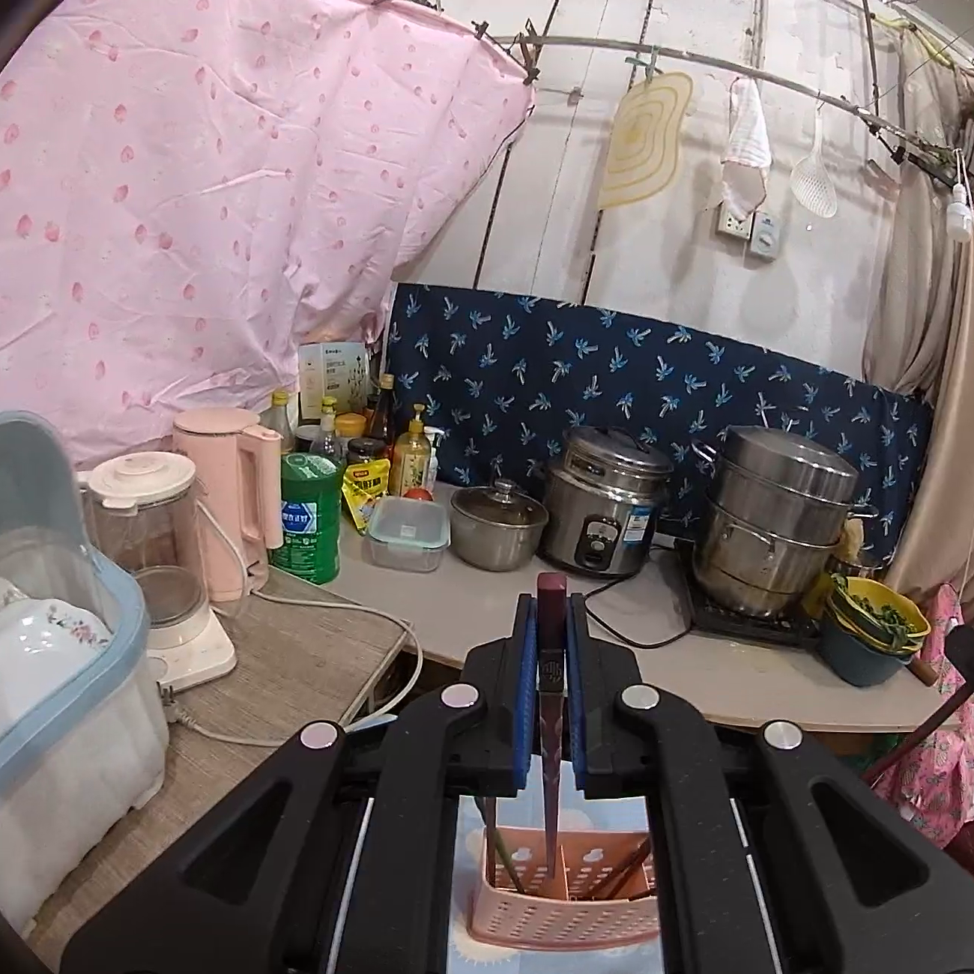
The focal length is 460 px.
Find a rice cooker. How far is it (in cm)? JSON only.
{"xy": [605, 495], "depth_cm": 83.5}
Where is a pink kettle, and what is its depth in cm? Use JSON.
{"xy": [234, 455], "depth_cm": 47.1}
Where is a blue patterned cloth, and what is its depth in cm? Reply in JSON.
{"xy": [505, 370], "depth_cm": 108.7}
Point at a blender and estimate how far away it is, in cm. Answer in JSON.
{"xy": [164, 515], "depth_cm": 34.5}
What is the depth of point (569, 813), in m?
0.413
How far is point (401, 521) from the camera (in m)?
0.806
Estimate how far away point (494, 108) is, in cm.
85.8
